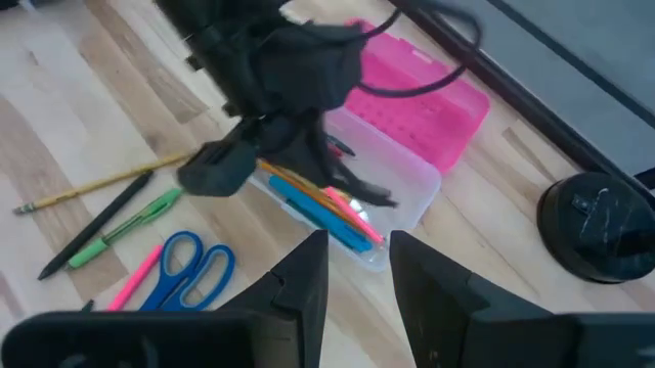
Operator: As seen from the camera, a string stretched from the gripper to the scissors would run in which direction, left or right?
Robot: Left.
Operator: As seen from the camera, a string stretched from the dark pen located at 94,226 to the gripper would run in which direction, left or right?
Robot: Right.
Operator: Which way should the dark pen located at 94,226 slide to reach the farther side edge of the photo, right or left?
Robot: Right.
